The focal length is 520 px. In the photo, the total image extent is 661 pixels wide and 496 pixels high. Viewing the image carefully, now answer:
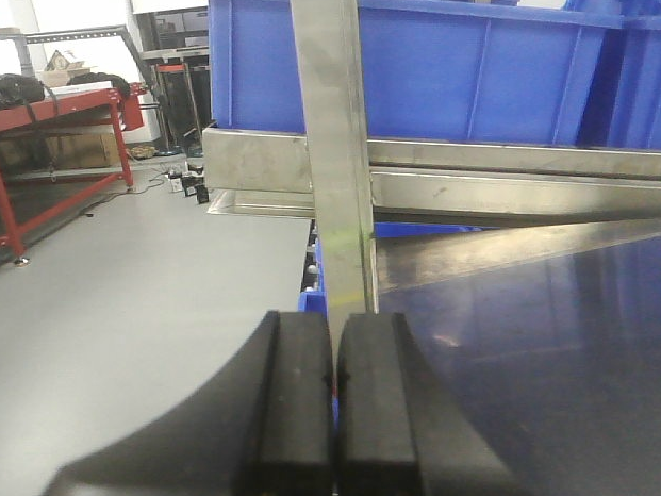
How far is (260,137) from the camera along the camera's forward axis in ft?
1.957

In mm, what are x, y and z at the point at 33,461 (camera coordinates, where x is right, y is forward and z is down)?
(-740, 1332, 532)

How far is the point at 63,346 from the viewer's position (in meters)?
1.855

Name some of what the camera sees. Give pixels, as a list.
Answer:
- red-framed bench (66, 105)

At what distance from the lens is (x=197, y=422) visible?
7.5 cm

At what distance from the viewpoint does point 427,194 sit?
1.916 feet

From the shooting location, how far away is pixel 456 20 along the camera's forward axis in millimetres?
588

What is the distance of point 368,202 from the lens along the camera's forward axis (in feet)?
1.898

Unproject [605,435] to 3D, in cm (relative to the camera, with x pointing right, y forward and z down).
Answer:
(15.3, 30.6, 10.5)

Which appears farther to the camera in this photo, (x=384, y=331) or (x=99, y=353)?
(x=99, y=353)

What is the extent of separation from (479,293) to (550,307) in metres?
0.057

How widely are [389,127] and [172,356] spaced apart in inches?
53.06

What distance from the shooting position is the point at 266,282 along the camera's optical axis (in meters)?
2.206

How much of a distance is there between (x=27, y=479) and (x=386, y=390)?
1518 millimetres

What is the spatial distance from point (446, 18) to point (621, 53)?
22.0 cm

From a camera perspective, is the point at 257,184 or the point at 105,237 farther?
the point at 105,237

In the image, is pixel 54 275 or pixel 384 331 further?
pixel 54 275

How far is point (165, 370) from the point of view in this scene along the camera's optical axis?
5.461 feet
